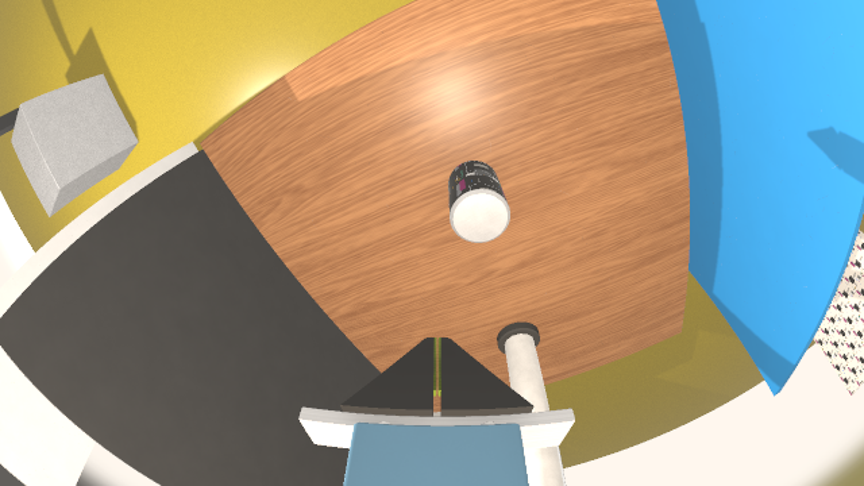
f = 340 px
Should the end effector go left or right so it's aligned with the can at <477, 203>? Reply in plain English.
Aligning the TCP with the can at <477, 203> requires a shift to the right.
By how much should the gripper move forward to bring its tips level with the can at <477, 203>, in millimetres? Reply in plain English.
Depth-wise, along the approach, the can at <477, 203> lies in front of the fingers by 253 millimetres.
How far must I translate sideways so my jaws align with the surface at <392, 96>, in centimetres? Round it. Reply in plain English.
Lining my fingers up with the surface at <392, 96> takes a sideways move of 6 centimetres to the left.
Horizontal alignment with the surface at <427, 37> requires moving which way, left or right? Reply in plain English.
To line up with the surface at <427, 37>, the gripper must shift left.
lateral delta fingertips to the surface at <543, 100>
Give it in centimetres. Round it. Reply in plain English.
The left/right displacement of the surface at <543, 100> relative to the tool tip is 15 centimetres to the right.
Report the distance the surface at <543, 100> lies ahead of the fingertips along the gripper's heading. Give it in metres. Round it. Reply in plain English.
Depth-wise, along the approach, the surface at <543, 100> lies in front of the fingers by 0.36 metres.
